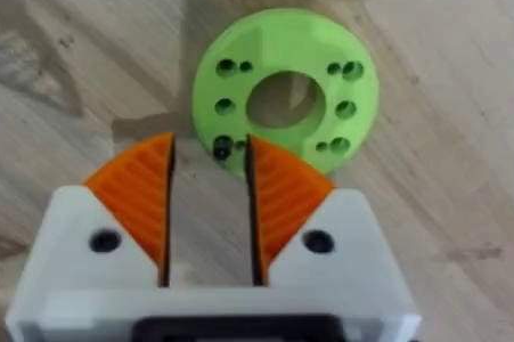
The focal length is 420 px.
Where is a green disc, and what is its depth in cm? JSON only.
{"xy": [279, 40], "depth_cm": 18.4}
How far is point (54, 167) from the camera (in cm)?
23.3
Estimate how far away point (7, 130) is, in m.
0.223
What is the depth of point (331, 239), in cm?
11.7
